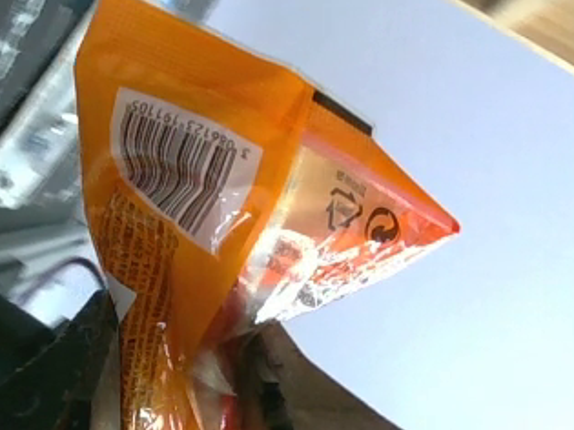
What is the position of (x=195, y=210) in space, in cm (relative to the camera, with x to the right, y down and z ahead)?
(-1.5, -0.1, 11.4)

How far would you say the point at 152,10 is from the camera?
109 millimetres

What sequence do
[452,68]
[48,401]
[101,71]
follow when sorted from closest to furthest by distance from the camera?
[48,401] < [101,71] < [452,68]

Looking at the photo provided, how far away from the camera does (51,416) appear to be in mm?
78

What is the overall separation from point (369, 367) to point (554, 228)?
246mm

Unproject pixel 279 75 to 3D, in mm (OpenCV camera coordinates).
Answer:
(-1, -22, 115)

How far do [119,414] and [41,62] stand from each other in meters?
0.336

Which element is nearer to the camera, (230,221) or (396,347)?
(230,221)

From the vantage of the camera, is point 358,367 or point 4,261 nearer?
point 4,261

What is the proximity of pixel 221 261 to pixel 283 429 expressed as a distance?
0.039 metres

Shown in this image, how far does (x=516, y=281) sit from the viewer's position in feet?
2.600

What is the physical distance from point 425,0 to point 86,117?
28.04 inches

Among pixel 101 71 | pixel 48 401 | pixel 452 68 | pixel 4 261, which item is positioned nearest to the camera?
pixel 48 401

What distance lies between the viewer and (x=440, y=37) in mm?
772

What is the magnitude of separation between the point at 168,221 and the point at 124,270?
1.3 cm

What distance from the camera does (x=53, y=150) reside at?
0.481 meters

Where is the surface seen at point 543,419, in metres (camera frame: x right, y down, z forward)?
(0.275, 0.223, 0.806)

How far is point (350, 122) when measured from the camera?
119 mm

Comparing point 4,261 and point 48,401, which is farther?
point 4,261

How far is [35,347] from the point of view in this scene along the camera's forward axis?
0.473m

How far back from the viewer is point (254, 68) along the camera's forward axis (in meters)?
0.114

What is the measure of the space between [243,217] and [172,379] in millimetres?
33

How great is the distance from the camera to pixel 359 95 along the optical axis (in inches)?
30.57
